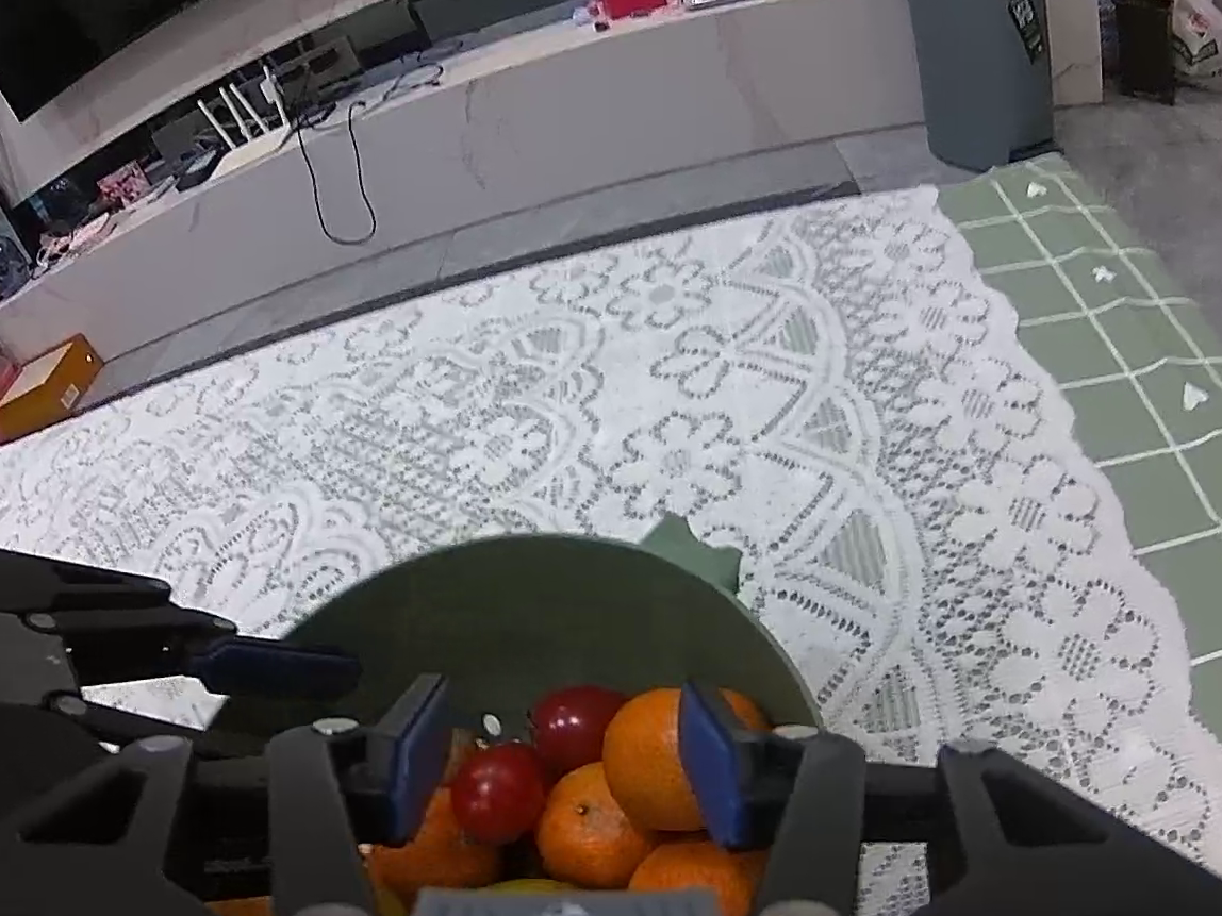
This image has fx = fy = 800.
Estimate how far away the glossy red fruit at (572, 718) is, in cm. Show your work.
Physical size ~ 3.0 cm
Endpoints: (551, 771), (587, 685)
Apparent size = sqrt((587 - 551)**2 + (771 - 685)**2) = 93 px
Depth = focal length * physical size / apparent size = 800 * 3.0 / 93 = 25.8 cm
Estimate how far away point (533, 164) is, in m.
1.483
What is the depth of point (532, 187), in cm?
152.4
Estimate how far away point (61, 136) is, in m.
1.652
